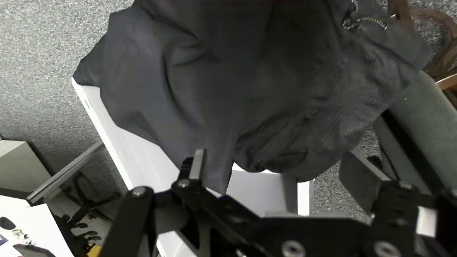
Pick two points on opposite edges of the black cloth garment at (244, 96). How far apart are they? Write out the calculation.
Real size ~ 38.5 cm
Endpoints: (100, 96), (396, 96)
Size in pixels = 396 - 100 = 296 px
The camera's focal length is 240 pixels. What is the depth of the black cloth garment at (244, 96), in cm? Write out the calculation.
Depth = focal length * real size / size in pixels = 240 * 38.5 / 296 = 31.2 cm
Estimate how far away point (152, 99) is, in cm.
33.3
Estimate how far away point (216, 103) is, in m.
0.312
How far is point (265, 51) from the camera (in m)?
0.284
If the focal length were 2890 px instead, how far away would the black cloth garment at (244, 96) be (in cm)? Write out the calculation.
Depth = focal length * real size / size in pixels = 2890 * 38.5 / 296 = 375.9 cm
